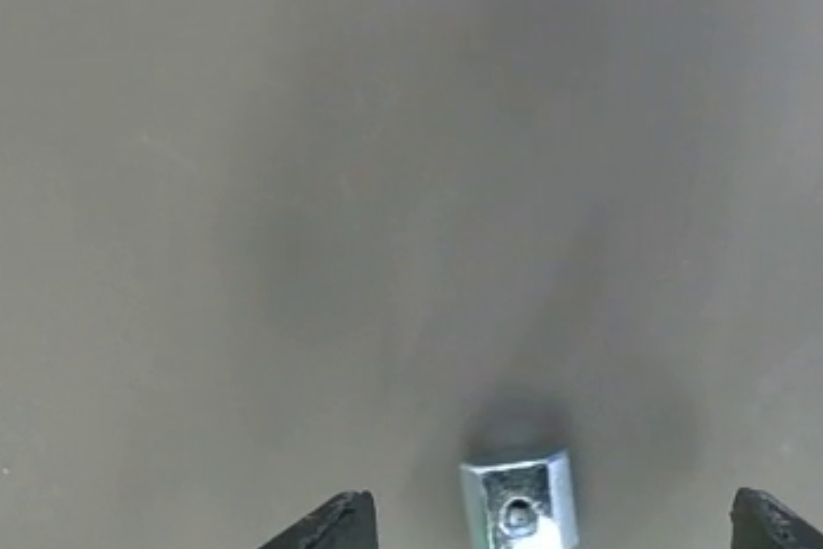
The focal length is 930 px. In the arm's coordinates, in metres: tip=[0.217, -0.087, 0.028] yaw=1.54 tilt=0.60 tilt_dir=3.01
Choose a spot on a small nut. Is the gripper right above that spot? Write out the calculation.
Small nut: pixel (519, 500)
Where the gripper would land: (545, 478)
Error right in the image ≈ -0.005 m
Error up in the image ≈ -0.005 m
Image right, in the arm's axes = (cos(yaw), sin(yaw)) = (cos(1.54), sin(1.54)) = (0.031, 1.000)
Image up, in the arm's axes = (-sin(yaw), cos(yaw)) = (-1.000, 0.031)
Move = error right * image right + error up * image up = -0.005 * (0.031, 1.000) + (-0.005) * (-1.000, 0.031) = (0.005, -0.005) m
Goal = tip + move = (0.217, -0.087) + (0.005, -0.005) = (0.222, -0.092) m
Length of the move = sqrt(0.005^2 + (-0.005)^2) = 0.007 m
Lined up (within 0.02 m)? 0.007 < 0.02, so yes
